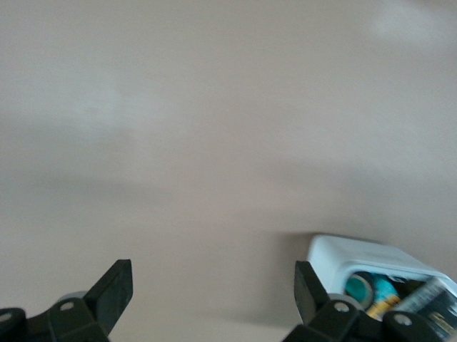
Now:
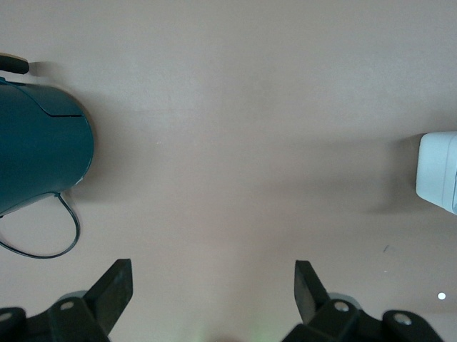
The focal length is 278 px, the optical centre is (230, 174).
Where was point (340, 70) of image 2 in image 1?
[223, 131]
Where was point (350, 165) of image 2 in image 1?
[220, 254]
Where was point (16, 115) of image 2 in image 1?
out of view
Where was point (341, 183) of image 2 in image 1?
[206, 275]
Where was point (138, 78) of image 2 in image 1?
out of view
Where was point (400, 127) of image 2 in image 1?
[291, 219]
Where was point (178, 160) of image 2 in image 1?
out of view
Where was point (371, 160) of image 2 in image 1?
[248, 253]
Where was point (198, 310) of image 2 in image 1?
out of view
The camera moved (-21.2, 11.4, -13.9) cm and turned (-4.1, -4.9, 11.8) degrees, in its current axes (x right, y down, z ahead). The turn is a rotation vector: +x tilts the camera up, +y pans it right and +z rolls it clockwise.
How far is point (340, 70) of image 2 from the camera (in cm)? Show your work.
In image 1: (223, 131)
Lens distortion: small
With the camera's turn undone = (223, 131) rotated by (4.1, 4.9, -11.8) degrees = (236, 110)
Disparity in x = 236 - 340 = -104 px
Pixels from centre = 236 - 230 = 6 px
Depth = (focal length × move right - pixels from centre × move ahead) / disparity = (278 × (-21.2) - 6 × (-13.9)) / (-104) = (-5893.6 - (-83.4)) / (-104) = -5810.2 / (-104) = 55.9 cm
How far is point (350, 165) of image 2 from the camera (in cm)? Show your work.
In image 1: (220, 254)
Lens distortion: small
With the camera's turn undone = (220, 254) rotated by (4.1, 4.9, -11.8) degrees = (258, 231)
Disparity in x = 258 - 350 = -92 px
Pixels from centre = 258 - 230 = 28 px
Depth = (focal length × move right - pixels from centre × move ahead) / disparity = (278 × (-21.2) - 28 × (-13.9)) / (-92) = (-5893.6 - (-389.2)) / (-92) = -5504.4 / (-92) = 59.8 cm
